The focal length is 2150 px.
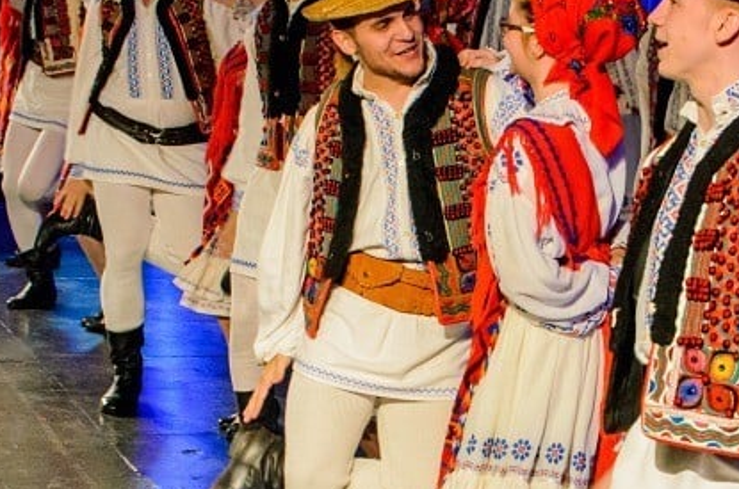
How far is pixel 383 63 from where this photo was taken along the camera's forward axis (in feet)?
12.8

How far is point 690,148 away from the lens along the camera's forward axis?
9.76ft

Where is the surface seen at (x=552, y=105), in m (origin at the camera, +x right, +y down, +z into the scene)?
(0.30, -0.23, 3.57)

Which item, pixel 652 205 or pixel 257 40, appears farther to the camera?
pixel 257 40

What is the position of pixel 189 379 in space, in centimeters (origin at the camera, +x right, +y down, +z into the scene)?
(-60, 45, 715)

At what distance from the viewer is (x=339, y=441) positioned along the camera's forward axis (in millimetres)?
3923

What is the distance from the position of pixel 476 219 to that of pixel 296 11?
2.14m

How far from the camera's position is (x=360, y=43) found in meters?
3.93

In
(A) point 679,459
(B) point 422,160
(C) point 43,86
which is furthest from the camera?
(C) point 43,86

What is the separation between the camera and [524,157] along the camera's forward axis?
3.44 metres

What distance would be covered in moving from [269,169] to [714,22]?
278cm

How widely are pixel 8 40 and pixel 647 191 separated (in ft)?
19.2

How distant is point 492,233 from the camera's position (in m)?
3.47

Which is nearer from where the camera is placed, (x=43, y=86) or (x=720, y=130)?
(x=720, y=130)

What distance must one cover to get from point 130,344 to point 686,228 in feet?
12.9

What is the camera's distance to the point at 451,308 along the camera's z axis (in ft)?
12.7

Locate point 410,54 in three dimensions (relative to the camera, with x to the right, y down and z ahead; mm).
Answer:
(75, -345, 3912)

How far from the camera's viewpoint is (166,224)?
6.64 m

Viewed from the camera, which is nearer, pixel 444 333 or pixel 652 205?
pixel 652 205

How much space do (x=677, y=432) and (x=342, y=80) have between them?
137cm

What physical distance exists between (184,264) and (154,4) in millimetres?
792

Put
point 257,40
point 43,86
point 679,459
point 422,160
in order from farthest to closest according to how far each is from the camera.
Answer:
point 43,86 → point 257,40 → point 422,160 → point 679,459

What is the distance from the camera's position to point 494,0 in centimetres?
857
